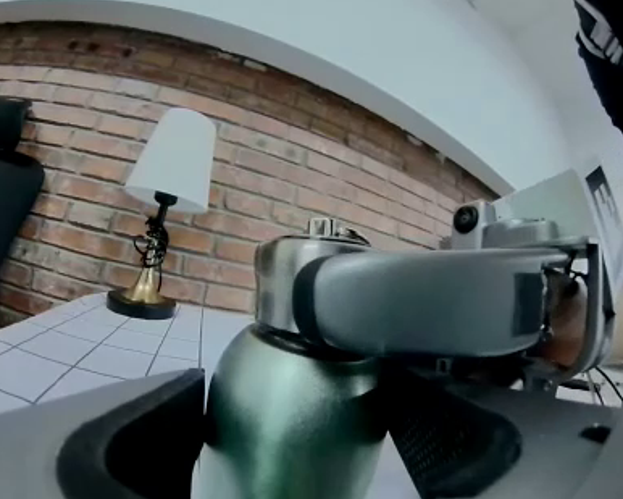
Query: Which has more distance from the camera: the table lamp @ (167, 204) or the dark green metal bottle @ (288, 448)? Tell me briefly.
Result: Looks like the table lamp.
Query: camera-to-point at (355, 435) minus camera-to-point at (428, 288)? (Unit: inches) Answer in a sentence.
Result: The point at (355, 435) sits 1.1 inches further back.
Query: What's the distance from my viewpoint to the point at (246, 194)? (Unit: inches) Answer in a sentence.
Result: Its depth is about 23.5 inches.
